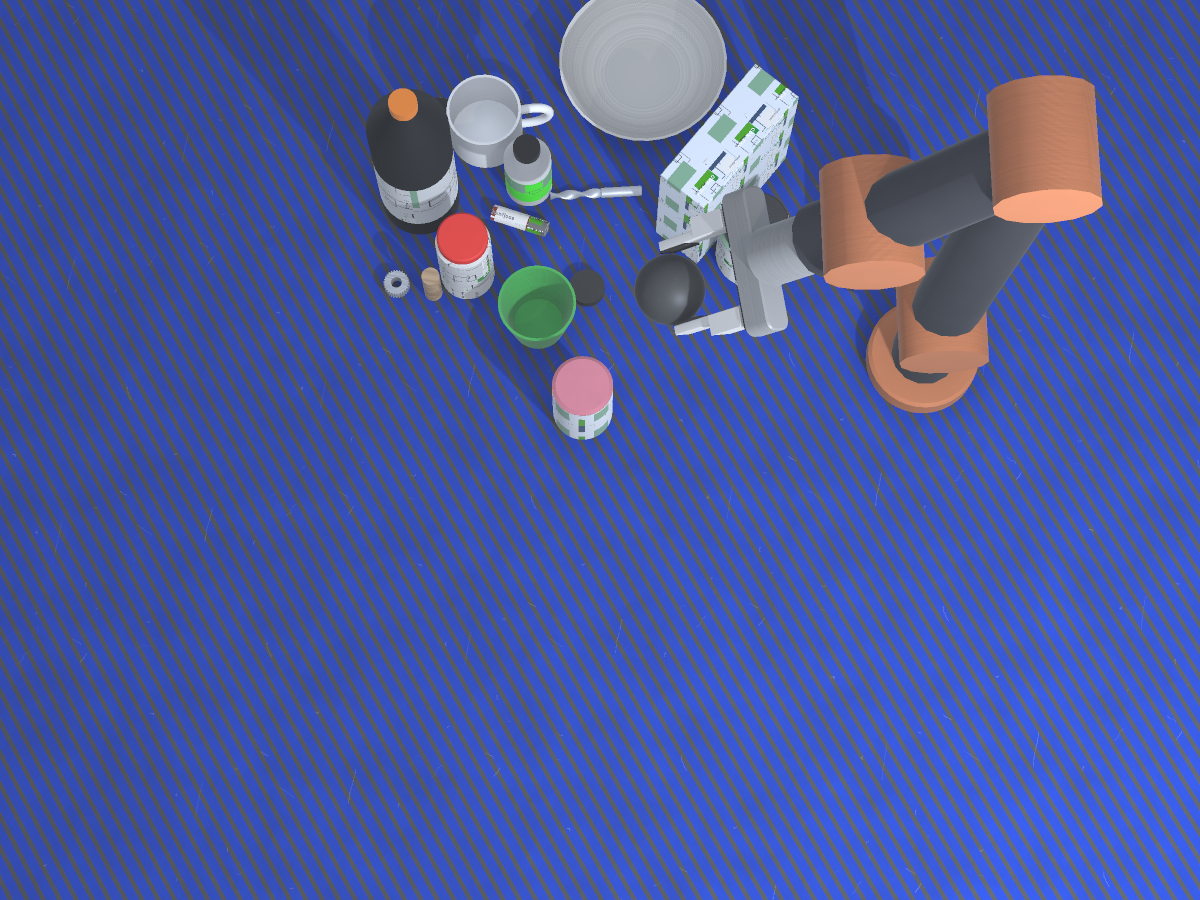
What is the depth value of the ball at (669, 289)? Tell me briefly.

The camera is 2.66 m from the ball at (669, 289).

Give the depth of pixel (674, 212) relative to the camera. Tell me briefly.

2.91 m.

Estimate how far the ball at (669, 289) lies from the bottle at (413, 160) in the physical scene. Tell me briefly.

I get 0.33 m.

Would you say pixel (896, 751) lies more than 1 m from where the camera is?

yes

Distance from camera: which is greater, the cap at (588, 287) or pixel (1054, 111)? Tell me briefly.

The cap at (588, 287) is the more distant one.

